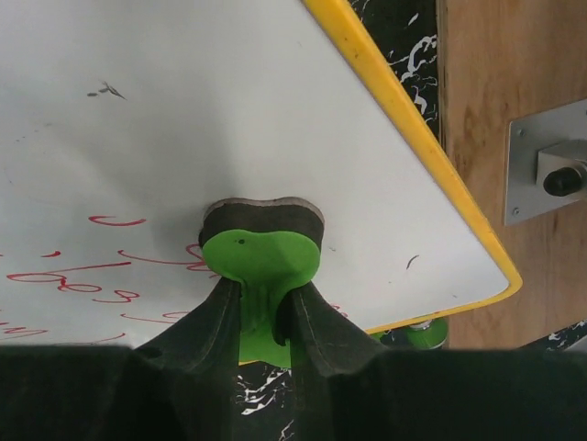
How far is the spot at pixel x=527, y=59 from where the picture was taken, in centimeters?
32.7cm
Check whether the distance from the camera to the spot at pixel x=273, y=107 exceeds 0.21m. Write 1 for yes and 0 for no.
0
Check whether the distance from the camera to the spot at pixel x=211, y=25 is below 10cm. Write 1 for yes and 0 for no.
1
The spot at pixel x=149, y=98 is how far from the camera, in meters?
0.091m
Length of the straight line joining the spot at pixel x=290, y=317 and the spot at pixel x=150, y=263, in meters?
0.066m
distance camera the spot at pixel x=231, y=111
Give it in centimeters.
9.6cm
